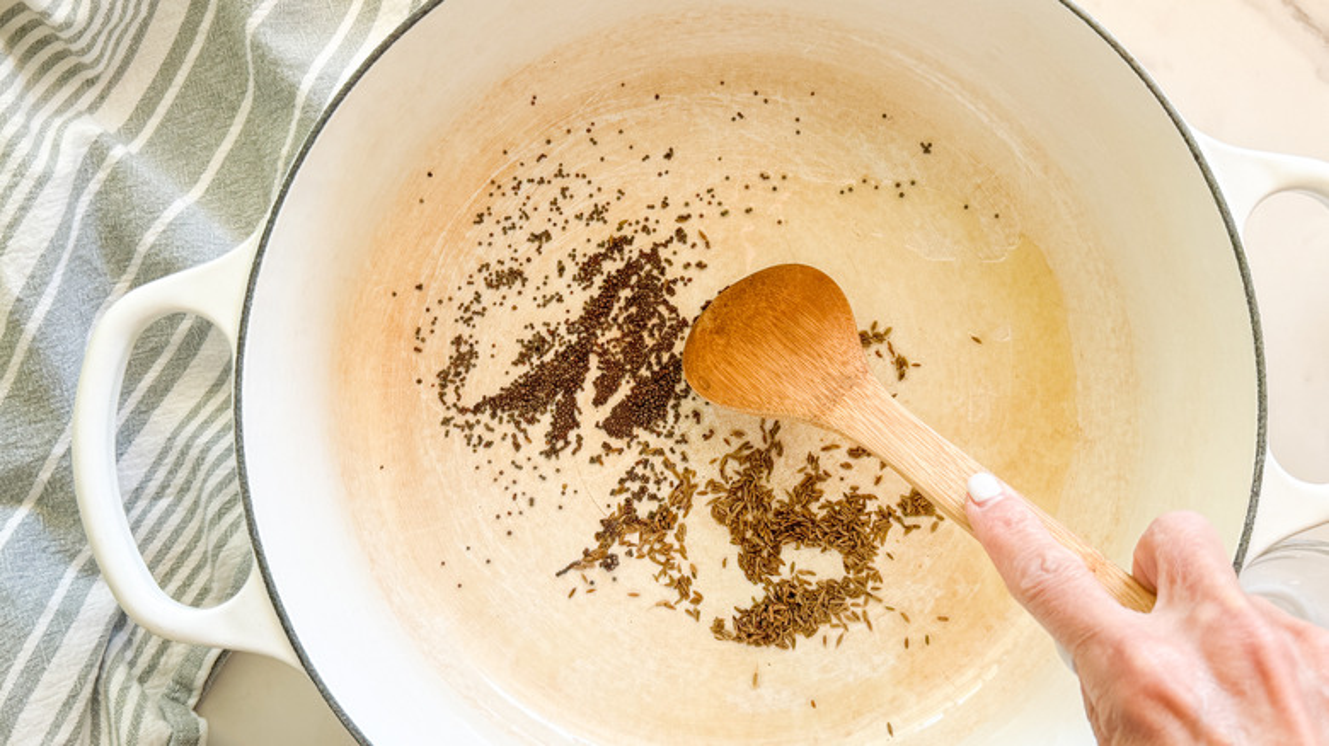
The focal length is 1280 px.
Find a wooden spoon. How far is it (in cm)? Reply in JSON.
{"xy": [840, 394], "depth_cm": 38.5}
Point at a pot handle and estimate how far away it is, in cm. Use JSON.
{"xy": [103, 477], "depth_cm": 33.5}
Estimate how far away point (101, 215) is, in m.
0.395
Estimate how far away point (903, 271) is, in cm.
42.2
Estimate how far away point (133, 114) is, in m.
0.404
